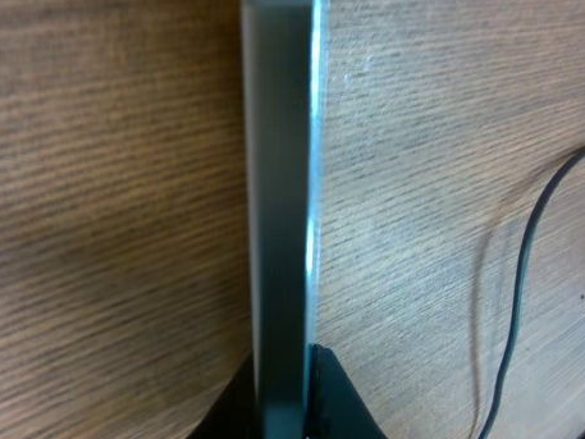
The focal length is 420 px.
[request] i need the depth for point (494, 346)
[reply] 23.5cm.
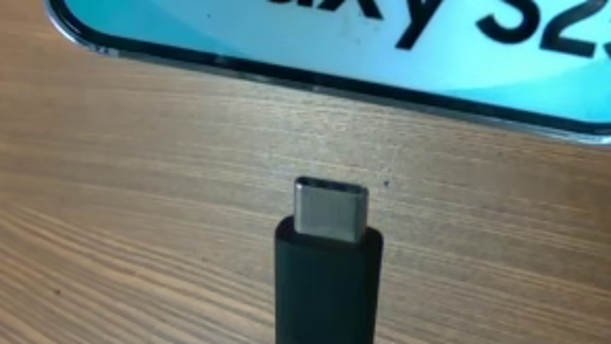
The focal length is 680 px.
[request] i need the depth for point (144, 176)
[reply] 44.1cm.
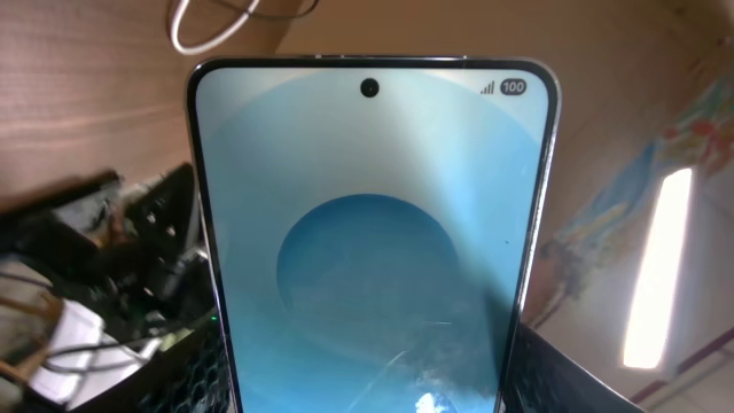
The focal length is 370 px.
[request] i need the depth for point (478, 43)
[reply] 74.0cm.
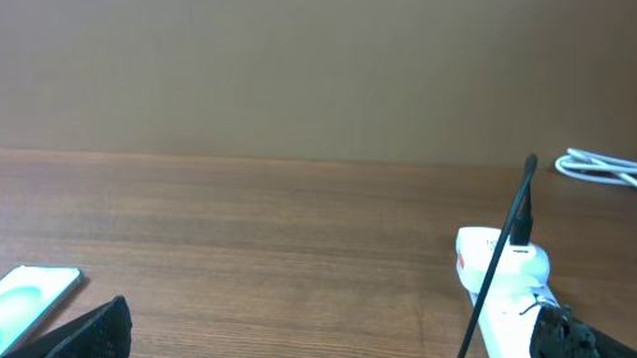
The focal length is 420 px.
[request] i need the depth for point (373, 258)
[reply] 42.5cm.
